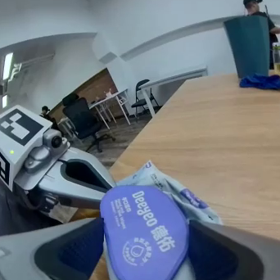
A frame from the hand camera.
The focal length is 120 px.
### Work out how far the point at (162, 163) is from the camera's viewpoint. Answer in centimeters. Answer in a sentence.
Along the camera's viewing axis, the point at (162, 163) is 20.9 centimeters out.

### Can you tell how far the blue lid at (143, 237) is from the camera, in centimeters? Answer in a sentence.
Measured from the camera, the blue lid at (143, 237) is 7.4 centimeters away.

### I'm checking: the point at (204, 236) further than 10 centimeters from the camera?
No.

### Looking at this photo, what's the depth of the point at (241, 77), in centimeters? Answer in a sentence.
From the lens, the point at (241, 77) is about 48.7 centimeters away.

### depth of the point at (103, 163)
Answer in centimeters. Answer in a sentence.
Seen from the camera, the point at (103, 163) lies at a depth of 188.3 centimeters.

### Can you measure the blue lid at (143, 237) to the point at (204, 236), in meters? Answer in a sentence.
The Euclidean distance from the blue lid at (143, 237) to the point at (204, 236) measures 0.044 meters.

